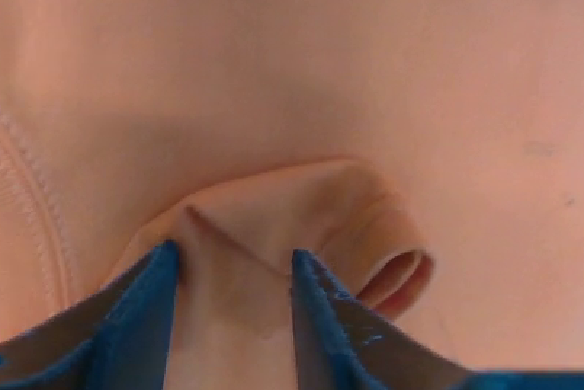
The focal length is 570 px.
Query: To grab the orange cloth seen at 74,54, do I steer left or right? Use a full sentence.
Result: With respect to the fingers, the orange cloth seen at 74,54 is located on the left.
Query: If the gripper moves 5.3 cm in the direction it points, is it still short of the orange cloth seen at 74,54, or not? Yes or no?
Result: No.
